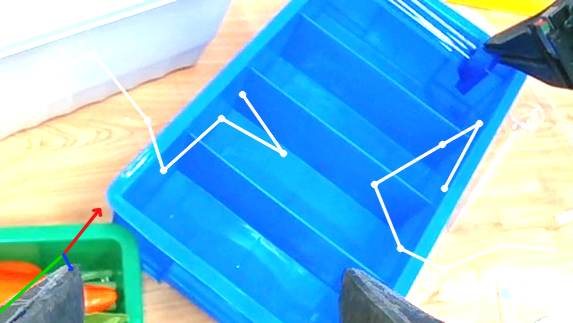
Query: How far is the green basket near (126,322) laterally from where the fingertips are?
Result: Left: 5.4 cm.
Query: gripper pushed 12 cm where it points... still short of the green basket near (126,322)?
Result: Nope.
